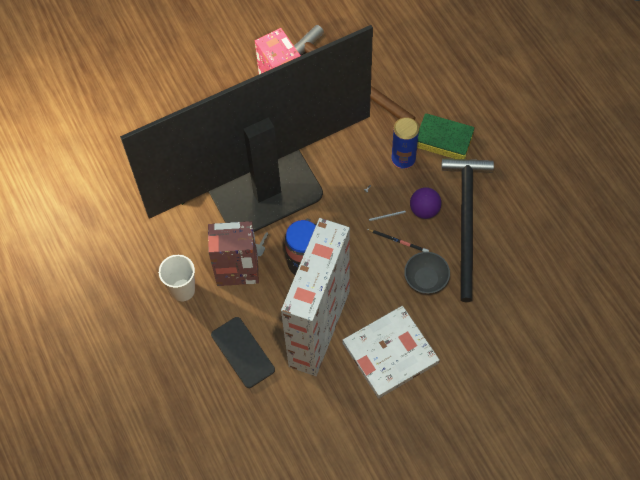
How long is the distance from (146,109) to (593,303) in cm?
106.7

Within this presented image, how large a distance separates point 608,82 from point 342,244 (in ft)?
2.844

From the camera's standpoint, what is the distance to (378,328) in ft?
7.610

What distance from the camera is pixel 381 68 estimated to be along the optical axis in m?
2.617

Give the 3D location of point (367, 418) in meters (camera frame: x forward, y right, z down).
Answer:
(2.261, 0.094, 0.352)

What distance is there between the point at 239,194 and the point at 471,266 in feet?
1.706

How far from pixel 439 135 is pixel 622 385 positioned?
65.7 centimetres

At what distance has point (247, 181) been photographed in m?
2.486

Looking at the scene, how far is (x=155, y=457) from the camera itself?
2.236 meters

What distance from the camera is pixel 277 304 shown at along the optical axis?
2.371 m

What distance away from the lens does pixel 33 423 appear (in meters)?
2.271

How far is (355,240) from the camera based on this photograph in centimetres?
243.0

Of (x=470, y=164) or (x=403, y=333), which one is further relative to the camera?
(x=470, y=164)

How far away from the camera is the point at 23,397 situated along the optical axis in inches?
90.35

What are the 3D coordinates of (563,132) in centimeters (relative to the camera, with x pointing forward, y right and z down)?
(253.4, 53.8, -23.7)
